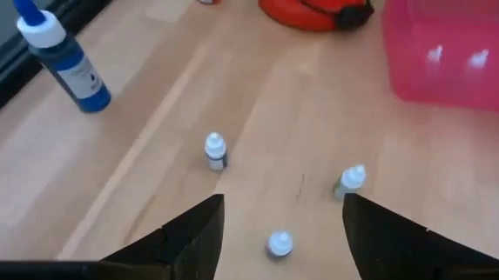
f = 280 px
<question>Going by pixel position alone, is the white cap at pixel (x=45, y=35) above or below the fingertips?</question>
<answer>above</answer>
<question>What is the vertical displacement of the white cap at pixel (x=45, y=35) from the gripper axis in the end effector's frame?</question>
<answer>up 7.2 cm</answer>
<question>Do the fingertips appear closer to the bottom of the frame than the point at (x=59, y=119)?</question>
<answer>yes</answer>
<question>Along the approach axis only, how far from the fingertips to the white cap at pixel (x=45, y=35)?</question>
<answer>about 13.9 cm</answer>
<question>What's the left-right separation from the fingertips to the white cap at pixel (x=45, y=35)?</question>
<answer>left 17.7 cm</answer>
